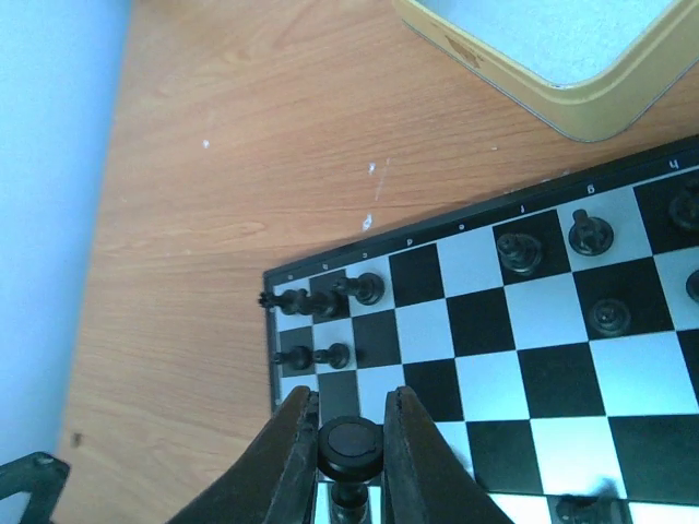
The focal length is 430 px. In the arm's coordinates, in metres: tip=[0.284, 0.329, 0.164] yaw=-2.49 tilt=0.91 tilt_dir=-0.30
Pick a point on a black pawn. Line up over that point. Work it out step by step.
Black pawn: pixel (591, 237)
Spot straight below the gripper: (355, 405)
Error right in the picture ≈ 0.035 m
Error up in the picture ≈ 0.059 m
Picture right, in the arm's axes = (cos(yaw), sin(yaw)) = (cos(-2.49), sin(-2.49)) = (-0.795, -0.606)
Picture up, in the arm's axes = (-sin(yaw), cos(yaw)) = (0.606, -0.795)
Move = error right × picture right + error up × picture up = 0.035 × (-0.795, -0.606) + 0.059 × (0.606, -0.795) = (0.008, -0.068) m
Target = tip + move = (0.284, 0.329) + (0.008, -0.068) = (0.292, 0.261) m
Length of the move = √(0.008² + (-0.068)²) = 0.068 m
Lined up before the move (within 0.02 m)? 0.068 ≥ 0.02, so no
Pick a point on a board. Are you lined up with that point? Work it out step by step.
Board: pixel (552, 408)
Spot straight below the gripper: (355, 405)
Error right in the picture ≈ 0.010 m
Error up in the picture ≈ -0.014 m
Picture right, in the arm's axes = (cos(yaw), sin(yaw)) = (cos(-2.49), sin(-2.49)) = (-0.795, -0.606)
Picture up, in the arm's axes = (-sin(yaw), cos(yaw)) = (0.606, -0.795)
Move = error right × picture right + error up × picture up = 0.010 × (-0.795, -0.606) + (-0.014) × (0.606, -0.795) = (-0.016, 0.005) m
Target = tip + move = (0.284, 0.329) + (-0.016, 0.005) = (0.268, 0.334) m
Length of the move = √((-0.016)² + 0.005²) = 0.017 m
Lined up (within 0.02 m)? 0.017 < 0.02, so yes
